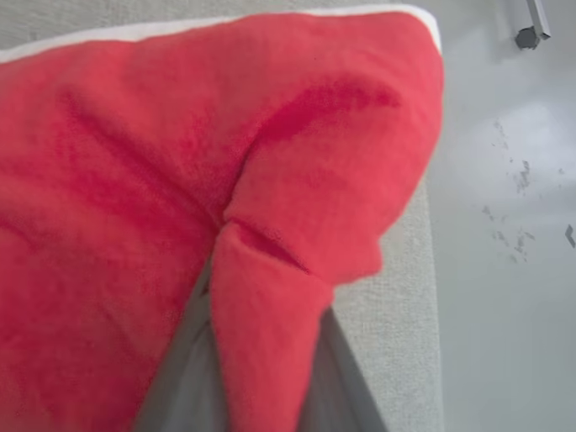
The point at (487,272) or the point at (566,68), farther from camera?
The point at (566,68)
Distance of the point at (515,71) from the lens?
107.2 centimeters
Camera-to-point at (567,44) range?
126.3 centimeters
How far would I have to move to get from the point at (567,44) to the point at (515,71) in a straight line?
34.3 centimeters
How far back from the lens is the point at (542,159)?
101.9 centimeters
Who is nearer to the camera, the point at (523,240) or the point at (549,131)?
The point at (523,240)
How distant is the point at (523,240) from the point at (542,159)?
24.7 centimeters
